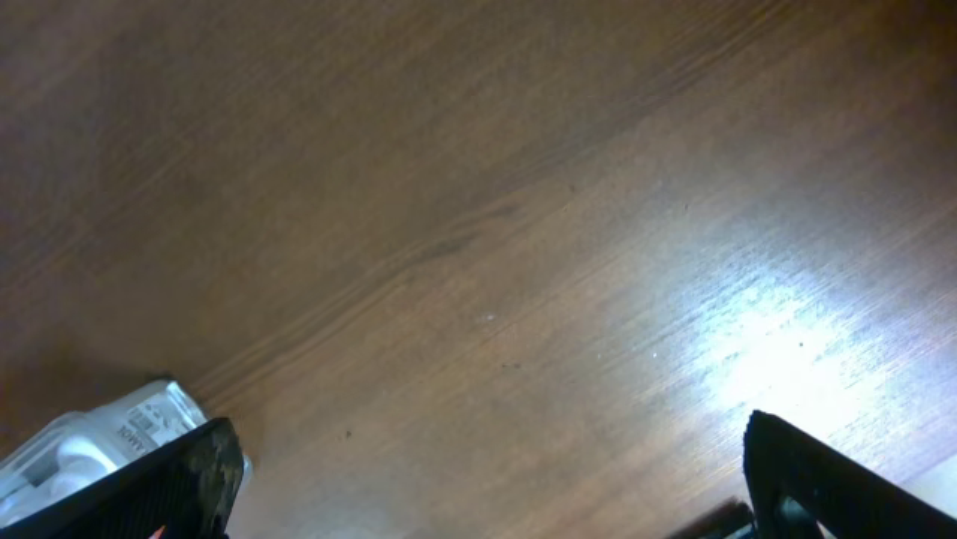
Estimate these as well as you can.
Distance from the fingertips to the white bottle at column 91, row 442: 32.6 cm.
